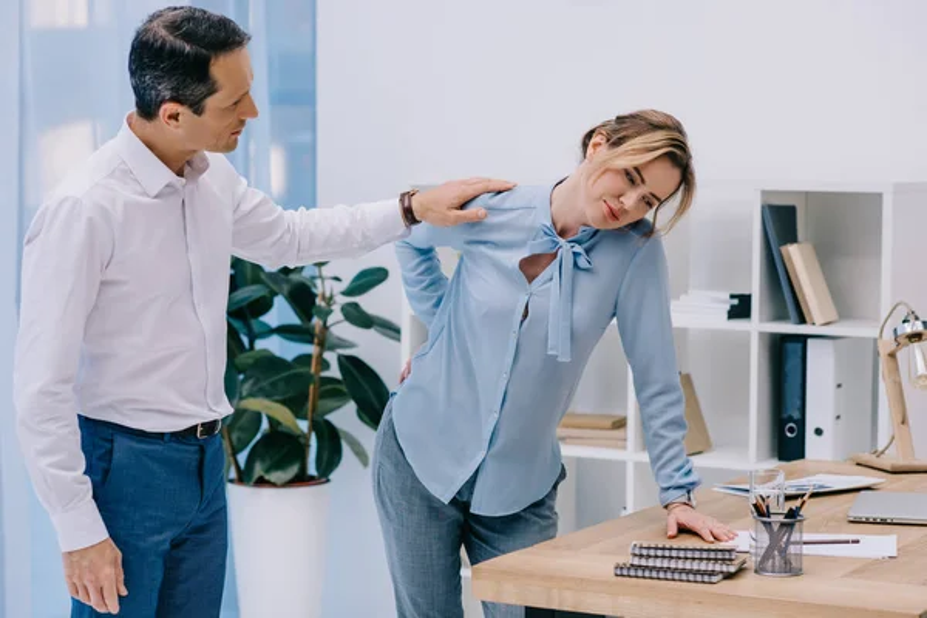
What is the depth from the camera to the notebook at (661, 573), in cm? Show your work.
Edge pixels: (613, 569), (723, 579)
Actual size parallel to the image plane: about 15.1 cm
Apparent size = sqrt((723 - 613)^2 + (579 - 569)^2) = 110 px
Focal length: about 2210 px
Depth = focal length * actual size / apparent size = 2210 * 15.1 / 110 = 303.4 cm
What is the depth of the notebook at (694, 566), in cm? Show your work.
Edge pixels: (628, 563), (743, 565)
Actual size parallel to the image plane: about 15.8 cm
Apparent size = sqrt((743 - 628)^2 + (565 - 563)^2) = 115 px
Depth = focal length * actual size / apparent size = 2210 * 15.8 / 115 = 303.6 cm
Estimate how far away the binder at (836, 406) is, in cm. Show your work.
Edge pixels: (840, 338), (839, 460)
Actual size parallel to the image plane: about 32.2 cm
Apparent size = sqrt((840 - 839)^2 + (460 - 338)^2) = 122 px
Depth = focal length * actual size / apparent size = 2210 * 32.2 / 122 = 583.3 cm
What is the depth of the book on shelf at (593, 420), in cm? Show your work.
Edge pixels: (561, 420), (625, 423)
Actual size parallel to the image plane: about 18.4 cm
Apparent size = sqrt((625 - 561)^2 + (423 - 420)^2) = 64 px
Depth = focal length * actual size / apparent size = 2210 * 18.4 / 64 = 635.4 cm
